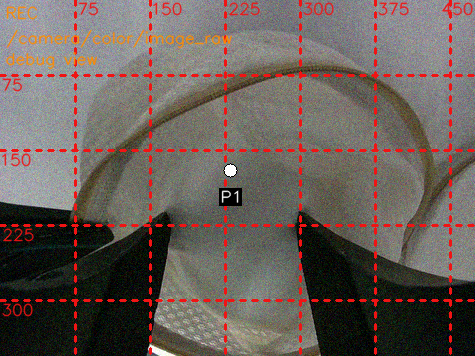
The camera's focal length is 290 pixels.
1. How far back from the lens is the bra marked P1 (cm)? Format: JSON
{"result_cm": 13}
